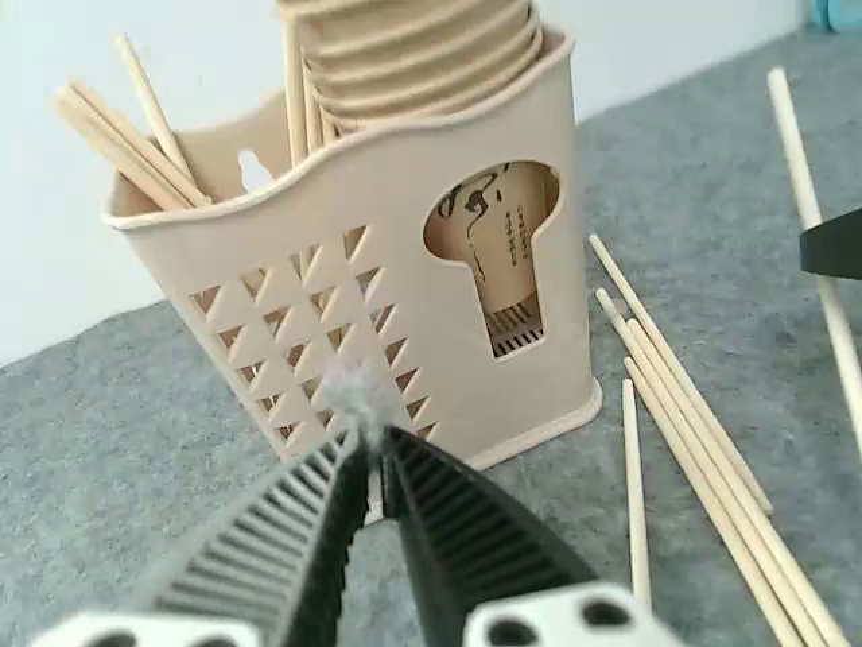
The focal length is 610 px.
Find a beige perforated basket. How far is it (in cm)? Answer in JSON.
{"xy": [365, 270], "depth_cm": 19.0}
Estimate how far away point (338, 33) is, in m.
0.159
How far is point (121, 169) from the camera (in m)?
0.190
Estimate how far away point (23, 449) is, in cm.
36.0
